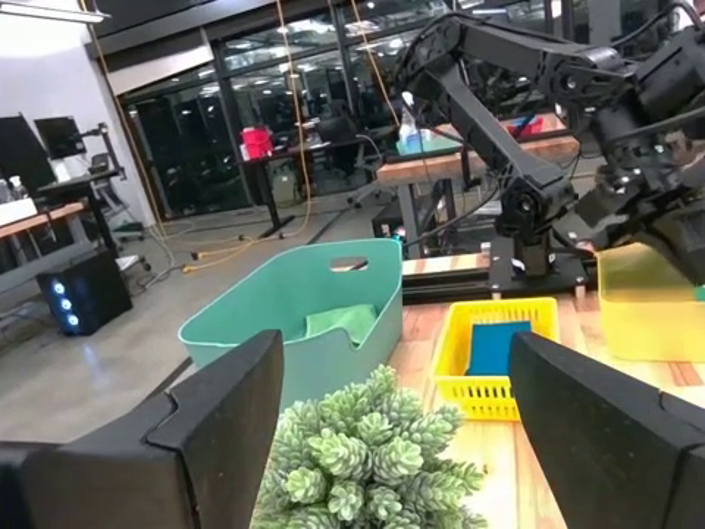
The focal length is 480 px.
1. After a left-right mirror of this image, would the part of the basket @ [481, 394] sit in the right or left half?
left
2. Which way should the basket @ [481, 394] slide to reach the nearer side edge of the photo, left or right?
right
